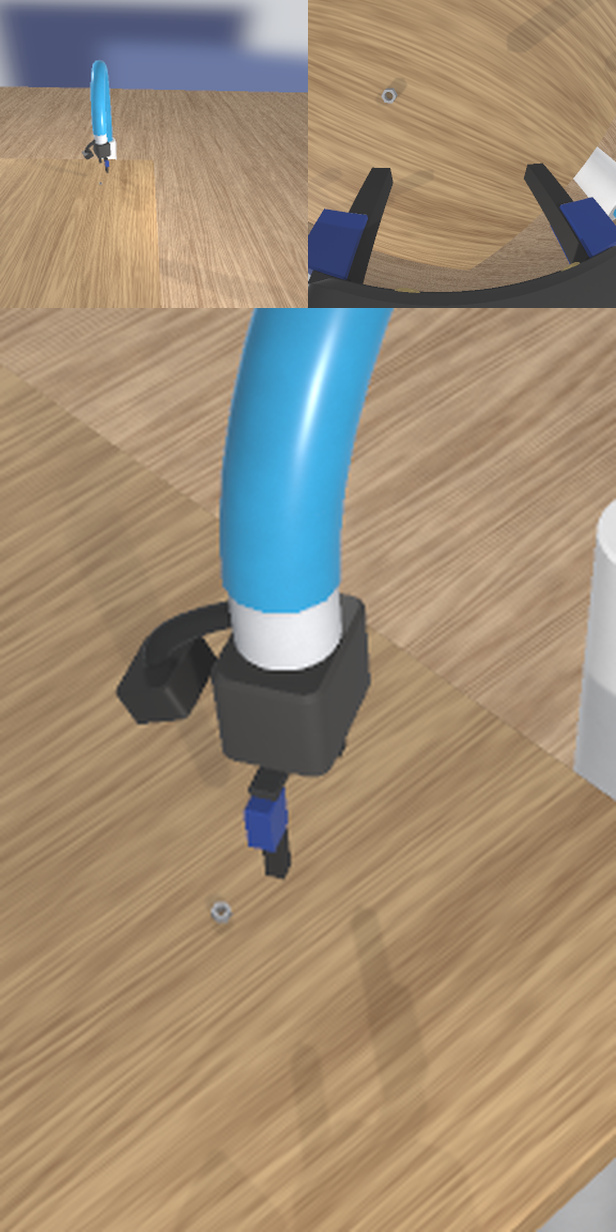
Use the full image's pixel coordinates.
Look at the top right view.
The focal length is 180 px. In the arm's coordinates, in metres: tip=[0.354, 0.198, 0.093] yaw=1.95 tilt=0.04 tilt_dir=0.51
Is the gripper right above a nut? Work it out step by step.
Nut: pixel (385, 98)
Spot straight below the gripper: (454, 135)
Error right in the image ≈ -0.050 m
Error up in the image ≈ 0.033 m
Image right, in the arm's axes = (cos(yaw), sin(yaw)) = (cos(1.95), sin(1.95)) = (-0.370, 0.929)
Image up, in the arm's axes = (-sin(yaw), cos(yaw)) = (-0.929, -0.370)
Move = error right · image right + error up · image up = -0.050 · (-0.370, 0.929) + 0.033 · (-0.929, -0.370) = (-0.012, -0.059) m
New position = tip + move = (0.354, 0.198) + (-0.012, -0.059) = (0.342, 0.139) m
Distance to move = √((-0.012)² + (-0.059)²) = 0.060 m
Lined up (within 0.02 m)? 0.060 ≥ 0.02, so no
